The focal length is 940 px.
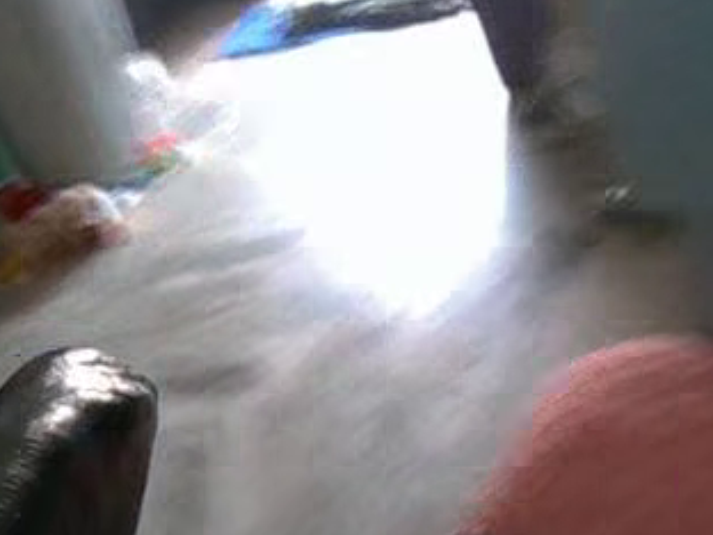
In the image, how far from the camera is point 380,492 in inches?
44.40

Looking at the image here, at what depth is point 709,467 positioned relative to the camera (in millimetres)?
589

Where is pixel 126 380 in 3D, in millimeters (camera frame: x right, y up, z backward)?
(-25, -13, -104)

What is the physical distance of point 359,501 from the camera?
3.692 ft

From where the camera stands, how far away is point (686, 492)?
1.901 ft

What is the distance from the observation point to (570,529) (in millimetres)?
596

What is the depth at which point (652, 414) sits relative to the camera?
2.089ft

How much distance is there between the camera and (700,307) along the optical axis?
27.61 inches

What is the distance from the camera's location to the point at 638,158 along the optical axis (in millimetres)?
679

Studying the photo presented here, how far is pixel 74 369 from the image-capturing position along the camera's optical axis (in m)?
0.099
